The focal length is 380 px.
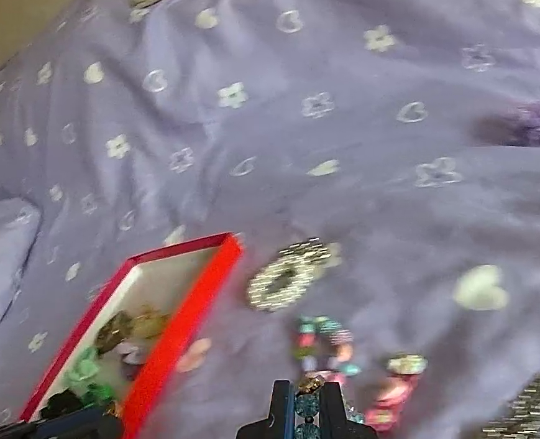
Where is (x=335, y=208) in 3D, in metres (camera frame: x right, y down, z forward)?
(0.066, -0.012, 0.386)

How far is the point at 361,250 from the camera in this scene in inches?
12.53

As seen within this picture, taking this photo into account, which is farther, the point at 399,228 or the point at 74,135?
the point at 74,135

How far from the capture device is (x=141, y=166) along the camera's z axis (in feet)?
2.173

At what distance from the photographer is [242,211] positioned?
0.485m

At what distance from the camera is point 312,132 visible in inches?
21.03

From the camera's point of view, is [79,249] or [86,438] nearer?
[86,438]

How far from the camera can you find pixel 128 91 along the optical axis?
2.073 ft

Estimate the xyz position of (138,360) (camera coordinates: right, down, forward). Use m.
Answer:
(-0.130, 0.131, 0.339)

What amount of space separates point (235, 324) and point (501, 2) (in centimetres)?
53.2

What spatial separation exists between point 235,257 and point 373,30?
388 mm

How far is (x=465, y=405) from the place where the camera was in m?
0.169

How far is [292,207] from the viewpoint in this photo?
1.407 feet

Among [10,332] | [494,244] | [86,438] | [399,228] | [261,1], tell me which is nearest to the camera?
[86,438]

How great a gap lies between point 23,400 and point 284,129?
1.795ft

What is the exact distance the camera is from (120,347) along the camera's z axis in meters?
0.365

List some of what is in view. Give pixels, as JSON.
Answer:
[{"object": "crystal bead bracelet", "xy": [307, 433]}, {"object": "silver chain", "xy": [517, 433]}]

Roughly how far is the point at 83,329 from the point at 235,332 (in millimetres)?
260
